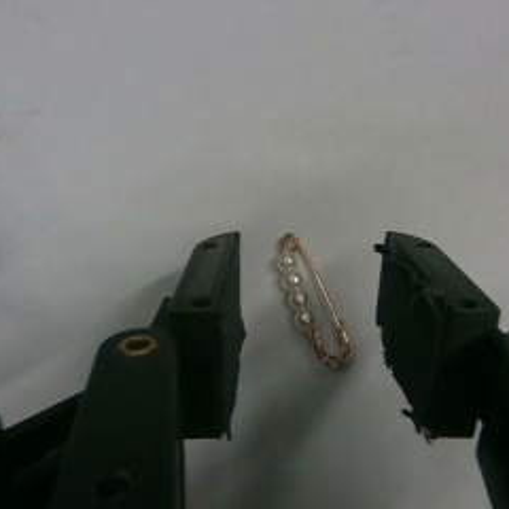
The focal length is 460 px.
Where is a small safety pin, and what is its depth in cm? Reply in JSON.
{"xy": [289, 244], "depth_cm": 13.0}
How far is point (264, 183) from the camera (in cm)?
13.9
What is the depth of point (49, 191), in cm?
13.0
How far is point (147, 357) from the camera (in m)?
0.067
